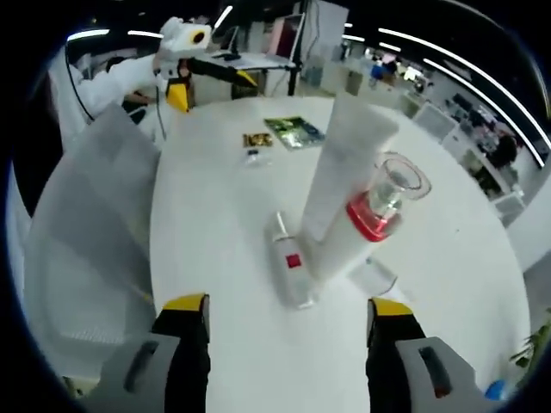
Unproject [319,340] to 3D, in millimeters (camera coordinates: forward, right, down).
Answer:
(172, 39, 145)

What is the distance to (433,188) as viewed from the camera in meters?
0.385

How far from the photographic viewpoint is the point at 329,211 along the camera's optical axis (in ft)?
0.535

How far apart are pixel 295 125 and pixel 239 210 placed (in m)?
0.310

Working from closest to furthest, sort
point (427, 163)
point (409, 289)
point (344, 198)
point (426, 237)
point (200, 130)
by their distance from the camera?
1. point (344, 198)
2. point (409, 289)
3. point (426, 237)
4. point (200, 130)
5. point (427, 163)

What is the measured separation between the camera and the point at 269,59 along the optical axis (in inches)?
23.45

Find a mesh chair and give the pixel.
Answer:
(86,232)

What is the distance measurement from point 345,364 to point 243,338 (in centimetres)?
12.5

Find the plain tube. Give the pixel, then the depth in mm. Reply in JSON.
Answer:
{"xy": [344, 159], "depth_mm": 131}

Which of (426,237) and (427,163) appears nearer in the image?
(426,237)

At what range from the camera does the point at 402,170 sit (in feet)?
0.311

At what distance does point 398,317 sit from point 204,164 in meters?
0.364

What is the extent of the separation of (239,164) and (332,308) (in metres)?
0.286

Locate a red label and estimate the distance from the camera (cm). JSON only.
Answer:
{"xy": [291, 262], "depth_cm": 19.6}

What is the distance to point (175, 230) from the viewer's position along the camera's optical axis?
23.2cm

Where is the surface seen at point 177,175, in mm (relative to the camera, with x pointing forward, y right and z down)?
(298, -207, -76)

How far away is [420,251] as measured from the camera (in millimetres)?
258

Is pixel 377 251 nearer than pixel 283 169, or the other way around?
pixel 377 251

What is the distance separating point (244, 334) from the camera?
6.61 inches

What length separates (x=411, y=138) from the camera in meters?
0.573
